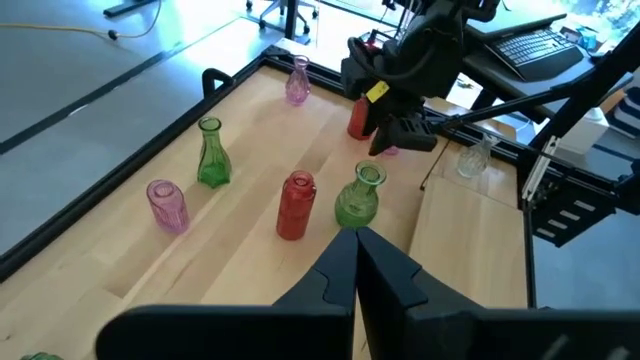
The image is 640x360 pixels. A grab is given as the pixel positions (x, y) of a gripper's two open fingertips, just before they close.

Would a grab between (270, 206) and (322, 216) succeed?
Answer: No

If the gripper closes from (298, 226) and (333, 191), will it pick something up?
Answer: No

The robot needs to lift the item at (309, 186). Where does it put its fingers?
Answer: [[275, 191], [320, 200]]

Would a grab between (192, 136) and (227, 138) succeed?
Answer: Yes

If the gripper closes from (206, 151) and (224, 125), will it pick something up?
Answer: Yes

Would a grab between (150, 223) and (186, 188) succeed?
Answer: Yes

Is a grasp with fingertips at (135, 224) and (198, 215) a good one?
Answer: No

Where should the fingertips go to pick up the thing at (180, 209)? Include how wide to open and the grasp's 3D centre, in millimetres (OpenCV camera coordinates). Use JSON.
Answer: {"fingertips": [[136, 209], [197, 202]], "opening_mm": 87, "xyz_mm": [-240, 35, 499]}

